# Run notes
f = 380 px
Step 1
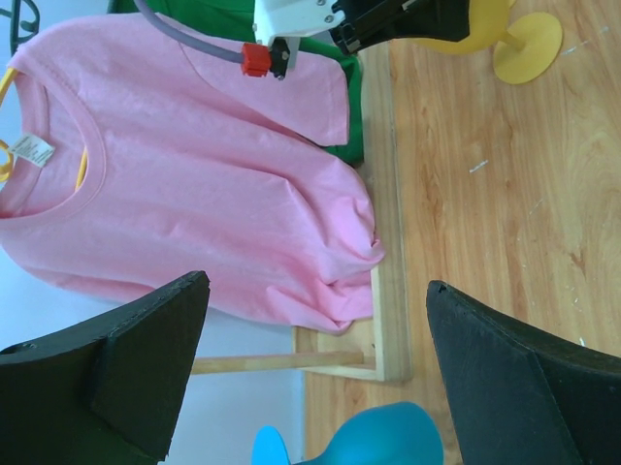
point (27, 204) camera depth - 45 cm
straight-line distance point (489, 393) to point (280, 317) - 58 cm
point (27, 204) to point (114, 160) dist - 13 cm
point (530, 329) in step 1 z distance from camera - 9 cm
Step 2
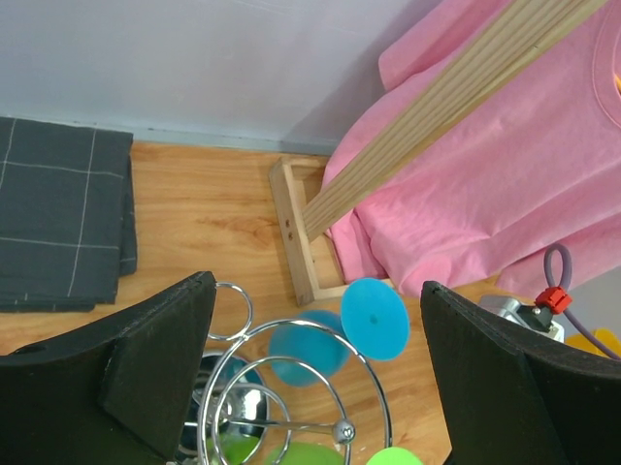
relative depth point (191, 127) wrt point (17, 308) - 21 cm
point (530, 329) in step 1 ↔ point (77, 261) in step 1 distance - 56 cm
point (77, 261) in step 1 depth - 51 cm
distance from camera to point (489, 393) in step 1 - 9 cm
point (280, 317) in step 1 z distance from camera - 66 cm
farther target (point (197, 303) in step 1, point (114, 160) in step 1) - Point (114, 160) in step 1
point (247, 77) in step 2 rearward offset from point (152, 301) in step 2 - 44 cm
